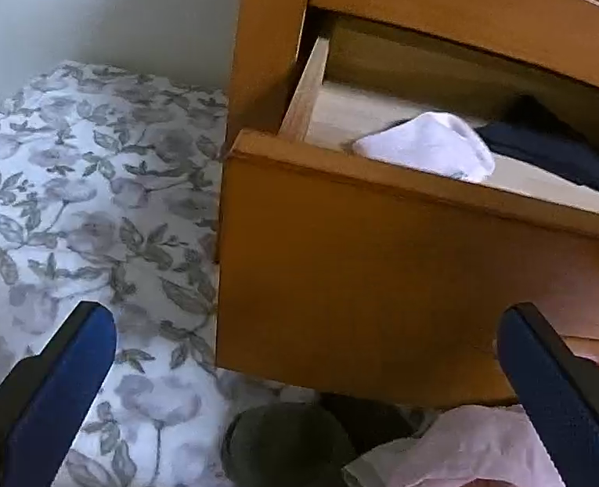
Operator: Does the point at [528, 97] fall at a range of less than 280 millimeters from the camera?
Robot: no
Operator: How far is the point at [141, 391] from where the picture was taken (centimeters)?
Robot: About 37.1 centimeters from the camera.
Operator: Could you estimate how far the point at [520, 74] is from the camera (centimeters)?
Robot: Roughly 42.4 centimeters.
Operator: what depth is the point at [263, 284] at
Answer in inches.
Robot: The depth is 8.4 inches.
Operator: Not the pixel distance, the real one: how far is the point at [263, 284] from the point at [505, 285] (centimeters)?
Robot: About 10.7 centimeters.
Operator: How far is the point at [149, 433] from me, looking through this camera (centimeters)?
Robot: That's 34.6 centimeters.
